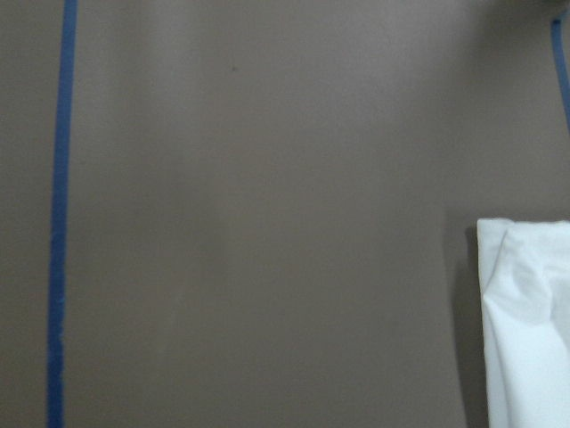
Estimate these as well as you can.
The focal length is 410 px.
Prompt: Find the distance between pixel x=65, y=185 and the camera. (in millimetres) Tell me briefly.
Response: The z-distance from the camera to pixel x=65, y=185 is 327 millimetres.

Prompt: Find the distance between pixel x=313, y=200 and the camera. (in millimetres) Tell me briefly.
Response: The z-distance from the camera to pixel x=313, y=200 is 333 millimetres.

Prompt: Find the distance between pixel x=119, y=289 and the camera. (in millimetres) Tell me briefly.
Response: The z-distance from the camera to pixel x=119, y=289 is 313 millimetres.

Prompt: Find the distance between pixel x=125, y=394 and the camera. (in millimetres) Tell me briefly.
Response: The z-distance from the camera to pixel x=125, y=394 is 297 millimetres.

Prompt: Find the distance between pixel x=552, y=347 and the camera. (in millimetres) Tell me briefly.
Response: The z-distance from the camera to pixel x=552, y=347 is 311 millimetres.

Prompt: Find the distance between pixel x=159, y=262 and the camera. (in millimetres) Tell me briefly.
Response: The z-distance from the camera to pixel x=159, y=262 is 318 millimetres.

